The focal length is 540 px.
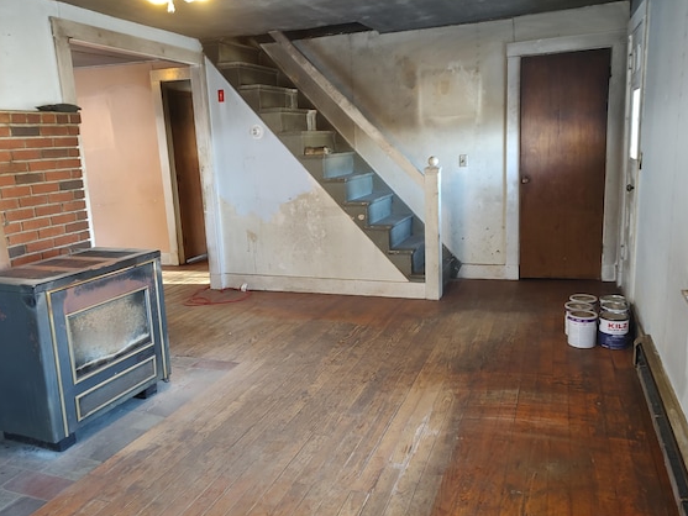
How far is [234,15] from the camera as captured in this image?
167 inches

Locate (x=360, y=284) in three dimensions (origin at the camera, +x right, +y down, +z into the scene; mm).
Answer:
(151, 249, 5099)

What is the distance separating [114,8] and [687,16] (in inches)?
141

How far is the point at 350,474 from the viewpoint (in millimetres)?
2391

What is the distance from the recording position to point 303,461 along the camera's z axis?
2505 millimetres

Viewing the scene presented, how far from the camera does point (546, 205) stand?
5179 millimetres

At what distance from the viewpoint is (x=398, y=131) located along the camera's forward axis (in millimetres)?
5511

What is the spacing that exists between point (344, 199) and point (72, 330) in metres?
2.83

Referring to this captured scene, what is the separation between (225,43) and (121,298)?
3.24 meters

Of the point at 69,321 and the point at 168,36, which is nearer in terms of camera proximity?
the point at 69,321

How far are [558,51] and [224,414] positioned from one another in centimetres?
419

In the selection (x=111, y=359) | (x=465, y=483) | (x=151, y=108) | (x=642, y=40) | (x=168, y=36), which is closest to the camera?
(x=465, y=483)

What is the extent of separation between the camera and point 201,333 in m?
4.28

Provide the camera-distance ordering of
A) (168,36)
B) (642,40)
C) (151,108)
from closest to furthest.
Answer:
(642,40) < (168,36) < (151,108)

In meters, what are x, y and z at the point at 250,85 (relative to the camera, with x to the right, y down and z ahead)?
(-0.91, -1.66, 5.15)

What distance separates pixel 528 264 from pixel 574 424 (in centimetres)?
285

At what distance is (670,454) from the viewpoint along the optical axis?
7.44 ft

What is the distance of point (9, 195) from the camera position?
130 inches

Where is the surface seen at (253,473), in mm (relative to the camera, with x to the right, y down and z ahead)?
(-403, 961, 2432)

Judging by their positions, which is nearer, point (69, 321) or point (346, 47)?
point (69, 321)

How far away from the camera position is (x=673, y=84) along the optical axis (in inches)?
107

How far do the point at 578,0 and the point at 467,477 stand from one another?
396 cm
